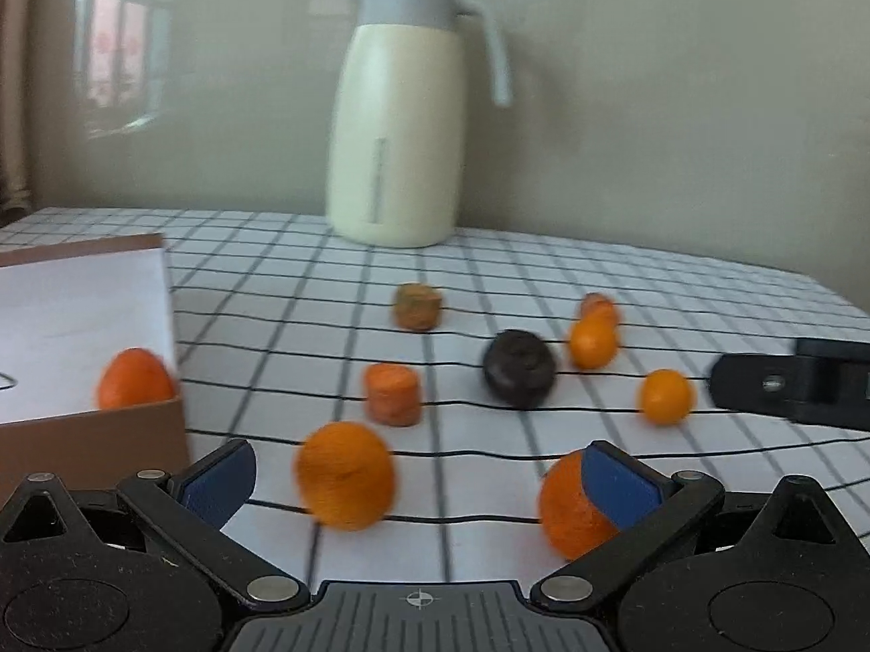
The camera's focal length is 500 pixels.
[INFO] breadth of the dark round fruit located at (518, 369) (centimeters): 4
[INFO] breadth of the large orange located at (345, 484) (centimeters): 4
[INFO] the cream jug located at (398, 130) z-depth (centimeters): 43
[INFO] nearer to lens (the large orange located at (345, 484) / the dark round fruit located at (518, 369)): large orange
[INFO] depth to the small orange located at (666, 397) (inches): 9
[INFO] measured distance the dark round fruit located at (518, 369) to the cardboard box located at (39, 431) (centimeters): 22
